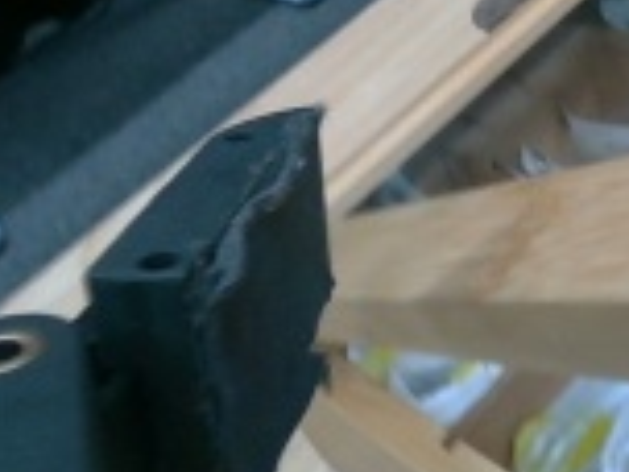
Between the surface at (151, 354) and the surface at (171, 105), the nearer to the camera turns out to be the surface at (151, 354).
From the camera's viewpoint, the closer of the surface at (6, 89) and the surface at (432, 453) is the surface at (432, 453).
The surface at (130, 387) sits 0.079m from the camera.
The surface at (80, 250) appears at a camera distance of 0.441m.
